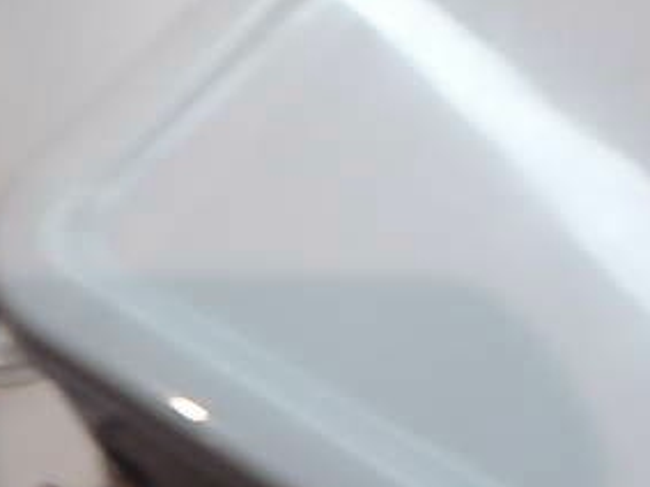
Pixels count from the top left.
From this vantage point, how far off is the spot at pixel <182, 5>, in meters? 0.518 meters, roughly.
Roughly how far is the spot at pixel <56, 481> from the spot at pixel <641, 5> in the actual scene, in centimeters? That's roughly 28.8 centimeters.
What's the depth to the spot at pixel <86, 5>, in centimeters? Approximately 52.2 centimeters.
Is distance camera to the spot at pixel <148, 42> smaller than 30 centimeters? no
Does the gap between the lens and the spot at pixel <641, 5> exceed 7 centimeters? yes
